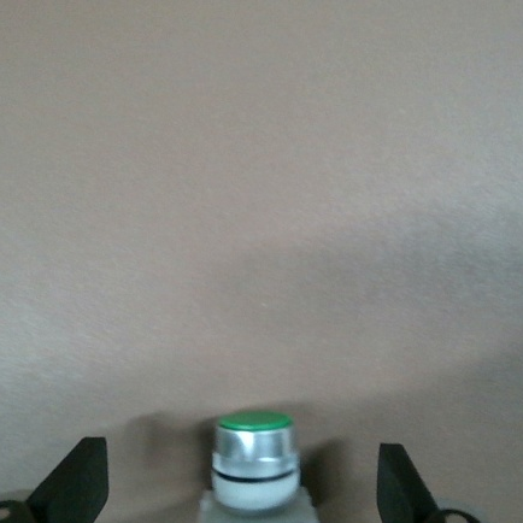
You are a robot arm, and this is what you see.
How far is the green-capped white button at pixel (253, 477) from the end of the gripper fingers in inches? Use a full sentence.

The straight-line distance between the gripper tips and the green-capped white button at pixel (253, 477) is 1.0 in.

